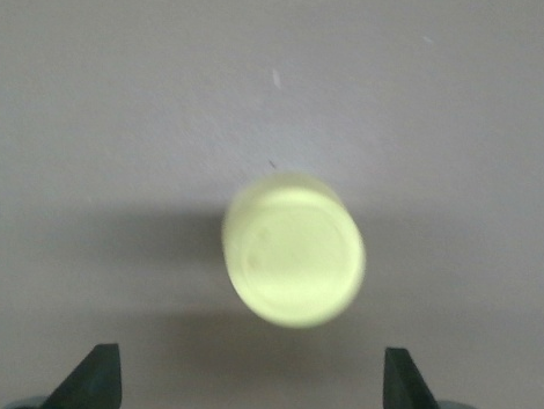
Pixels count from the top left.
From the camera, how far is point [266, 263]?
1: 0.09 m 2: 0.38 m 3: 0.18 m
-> 3
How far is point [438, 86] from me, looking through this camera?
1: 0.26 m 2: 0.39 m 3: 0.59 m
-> 1
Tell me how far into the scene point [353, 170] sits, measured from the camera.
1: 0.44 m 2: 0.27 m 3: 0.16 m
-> 2
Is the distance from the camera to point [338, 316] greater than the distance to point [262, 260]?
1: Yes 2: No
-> 1
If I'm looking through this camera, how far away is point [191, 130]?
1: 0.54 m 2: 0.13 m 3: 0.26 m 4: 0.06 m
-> 3
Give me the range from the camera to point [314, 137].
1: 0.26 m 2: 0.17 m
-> 1
